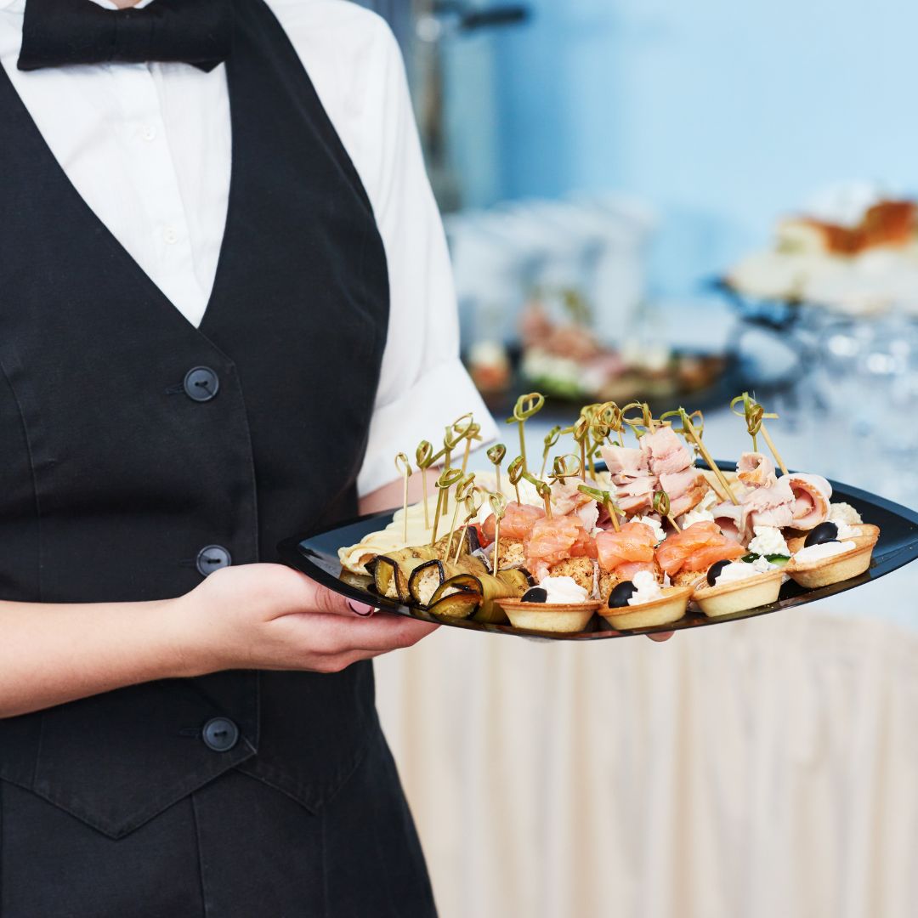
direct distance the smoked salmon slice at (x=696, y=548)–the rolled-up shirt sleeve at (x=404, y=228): 293 mm
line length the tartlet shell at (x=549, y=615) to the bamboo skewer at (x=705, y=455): 156 mm
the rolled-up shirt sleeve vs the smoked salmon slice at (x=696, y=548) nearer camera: The smoked salmon slice
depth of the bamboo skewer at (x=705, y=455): 968 mm
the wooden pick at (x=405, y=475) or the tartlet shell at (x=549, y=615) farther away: The wooden pick
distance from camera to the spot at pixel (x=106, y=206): 966 mm
